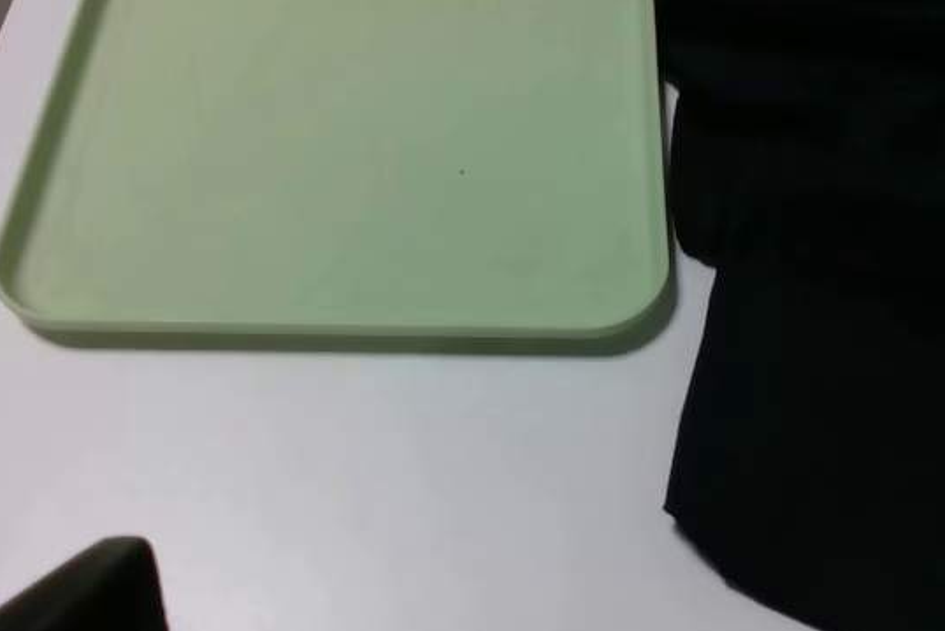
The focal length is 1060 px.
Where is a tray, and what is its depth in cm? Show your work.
Pixel: (348, 141)
Endpoints: (36, 133), (663, 133)
Span in pixels = 663 − 36 = 627 px
Real span ≈ 25.6 cm
Distance from the camera = focal length × real span / span in pixels = 1060 × 25.6 / 627 = 43.3 cm
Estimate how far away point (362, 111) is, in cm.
45.4
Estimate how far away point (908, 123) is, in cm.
44.9
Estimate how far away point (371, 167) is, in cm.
43.8
